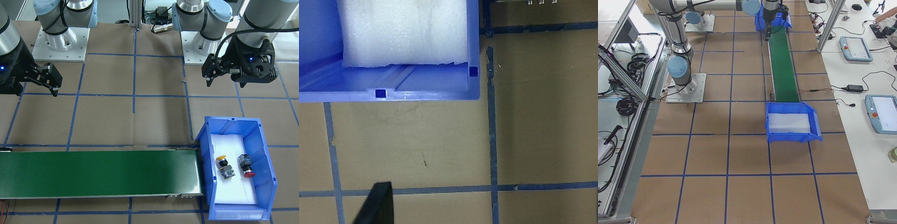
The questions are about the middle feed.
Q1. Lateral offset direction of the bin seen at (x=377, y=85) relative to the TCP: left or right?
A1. left

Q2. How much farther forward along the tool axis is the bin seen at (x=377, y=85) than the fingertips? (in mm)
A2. about 182 mm

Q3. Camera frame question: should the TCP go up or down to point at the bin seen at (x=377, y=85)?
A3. up

